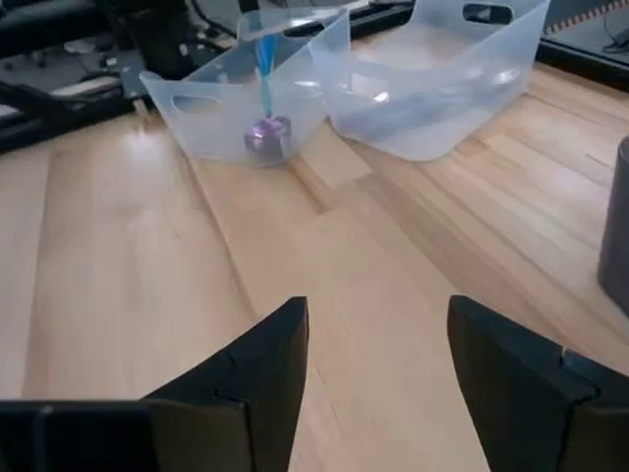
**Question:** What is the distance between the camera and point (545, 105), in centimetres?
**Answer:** Roughly 39.3 cm.

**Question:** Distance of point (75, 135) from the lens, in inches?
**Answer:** Maybe 21.0 in.

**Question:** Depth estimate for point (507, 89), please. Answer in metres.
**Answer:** About 0.392 m.

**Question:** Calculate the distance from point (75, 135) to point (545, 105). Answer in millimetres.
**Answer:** About 528 mm apart.

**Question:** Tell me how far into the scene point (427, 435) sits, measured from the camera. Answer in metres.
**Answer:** Around 0.202 m.

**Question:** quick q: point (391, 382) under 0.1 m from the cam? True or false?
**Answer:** False

